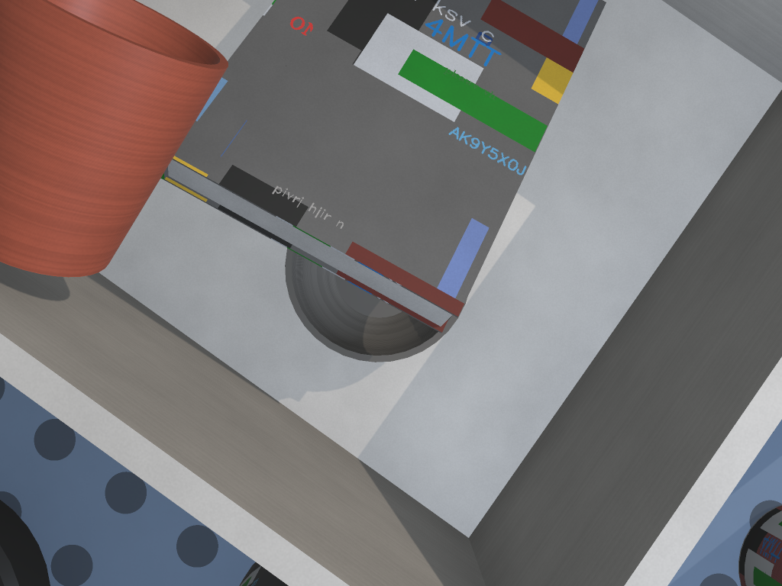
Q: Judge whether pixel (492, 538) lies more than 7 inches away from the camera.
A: Yes
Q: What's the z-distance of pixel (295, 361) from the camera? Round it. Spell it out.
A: Fifteen inches
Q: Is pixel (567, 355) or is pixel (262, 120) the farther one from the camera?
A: Pixel (567, 355)
